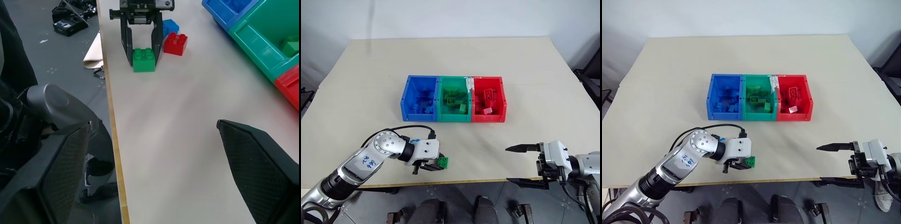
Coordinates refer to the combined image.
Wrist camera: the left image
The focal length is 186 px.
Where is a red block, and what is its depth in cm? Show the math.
Location: (175, 44)
Edges: (164, 41), (185, 45)
Span in the image = √((185 - 164)² + (45 - 41)²) = 21 px
Actual span ≈ 3.4 cm
Distance = focal length · actual span / span in the image = 186 · 3.4 / 21 = 30.1 cm
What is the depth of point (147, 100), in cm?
23.8
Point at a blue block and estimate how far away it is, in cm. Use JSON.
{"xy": [170, 26], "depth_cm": 33.1}
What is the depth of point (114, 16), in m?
0.280
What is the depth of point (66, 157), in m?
0.071
